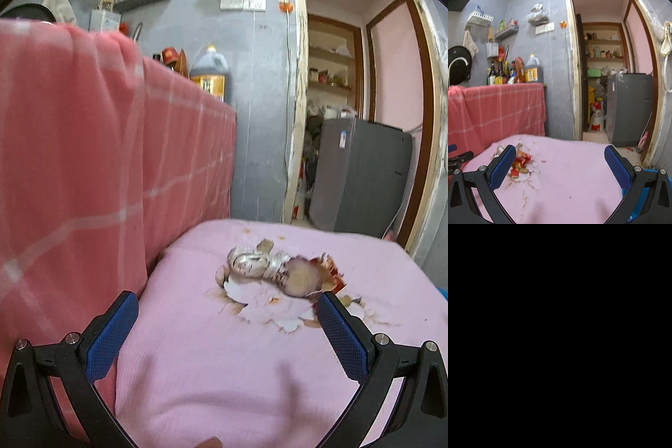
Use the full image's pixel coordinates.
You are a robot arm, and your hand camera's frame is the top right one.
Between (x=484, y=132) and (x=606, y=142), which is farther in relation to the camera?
(x=606, y=142)

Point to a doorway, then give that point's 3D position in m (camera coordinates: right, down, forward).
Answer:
(603, 86), at (0.689, -0.411, 1.563)

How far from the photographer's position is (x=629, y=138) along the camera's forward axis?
101.0cm

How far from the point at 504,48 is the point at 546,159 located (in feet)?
3.70

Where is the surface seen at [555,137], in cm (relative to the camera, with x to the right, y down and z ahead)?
(-3.4, 20.8, 86.9)

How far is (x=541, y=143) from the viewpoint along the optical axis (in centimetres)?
38.8

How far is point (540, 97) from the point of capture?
2.298 feet

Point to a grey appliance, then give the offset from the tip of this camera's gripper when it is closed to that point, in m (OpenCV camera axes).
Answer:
(629, 110), offset (0.730, -0.060, 0.823)

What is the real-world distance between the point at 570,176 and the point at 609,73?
1828 mm

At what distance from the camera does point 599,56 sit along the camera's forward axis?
1.69 m

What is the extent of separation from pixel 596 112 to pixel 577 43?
1135mm

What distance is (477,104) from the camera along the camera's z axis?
28.8 centimetres

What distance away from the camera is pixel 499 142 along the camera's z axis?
14.97 inches

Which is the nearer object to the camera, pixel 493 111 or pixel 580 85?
pixel 493 111

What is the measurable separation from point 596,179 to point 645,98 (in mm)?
1113

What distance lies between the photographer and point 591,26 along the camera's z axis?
1.54 m

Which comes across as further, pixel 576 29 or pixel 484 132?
pixel 576 29

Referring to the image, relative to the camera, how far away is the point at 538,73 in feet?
2.40

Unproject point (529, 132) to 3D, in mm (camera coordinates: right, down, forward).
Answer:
(-186, 123, 612)
